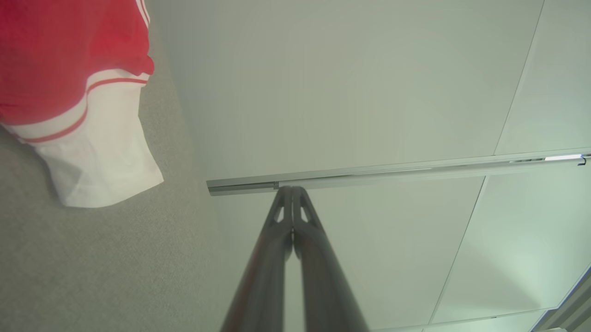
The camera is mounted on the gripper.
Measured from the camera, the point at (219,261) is 0.458m away.
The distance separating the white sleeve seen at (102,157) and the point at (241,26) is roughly 0.509m.
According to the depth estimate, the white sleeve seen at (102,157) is 0.187m from the camera.
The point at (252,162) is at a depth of 0.724m.
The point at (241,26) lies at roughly 0.549m from the camera.
